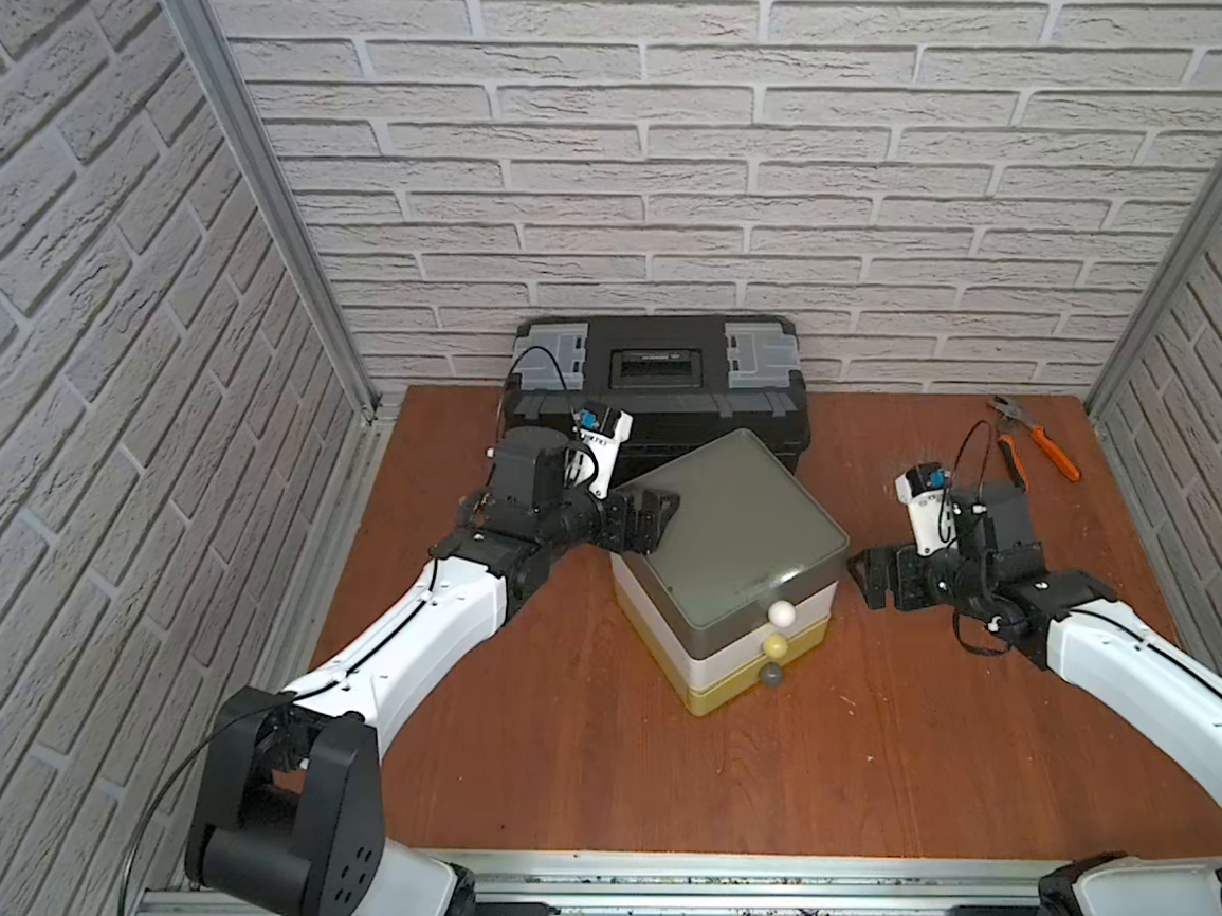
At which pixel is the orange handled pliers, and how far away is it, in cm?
(1006, 431), 119.7 cm
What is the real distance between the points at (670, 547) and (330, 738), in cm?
43.9
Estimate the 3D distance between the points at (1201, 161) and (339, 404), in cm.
125.1
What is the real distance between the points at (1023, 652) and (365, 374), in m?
1.025
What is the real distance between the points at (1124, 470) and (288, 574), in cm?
125.7
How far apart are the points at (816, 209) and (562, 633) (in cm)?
64.4
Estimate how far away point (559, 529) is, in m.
0.717
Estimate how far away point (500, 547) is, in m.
0.634
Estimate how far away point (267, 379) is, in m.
0.986
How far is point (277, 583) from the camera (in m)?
1.031
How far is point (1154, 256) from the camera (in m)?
1.057
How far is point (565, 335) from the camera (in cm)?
106.2
